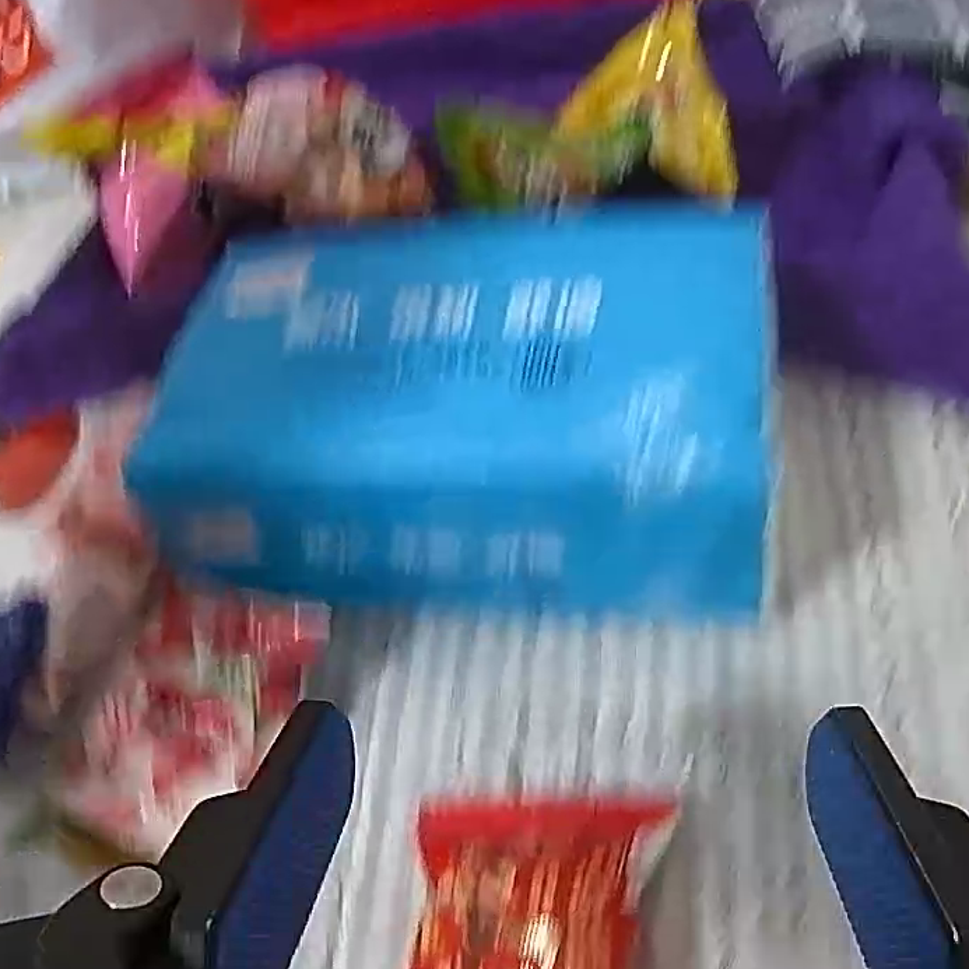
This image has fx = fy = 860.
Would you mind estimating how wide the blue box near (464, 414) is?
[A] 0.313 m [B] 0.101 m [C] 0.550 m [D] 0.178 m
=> B
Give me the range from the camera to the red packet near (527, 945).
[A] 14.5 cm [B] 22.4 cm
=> A
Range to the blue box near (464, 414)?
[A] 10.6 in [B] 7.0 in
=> B
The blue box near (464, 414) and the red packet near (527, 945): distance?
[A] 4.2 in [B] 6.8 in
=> A
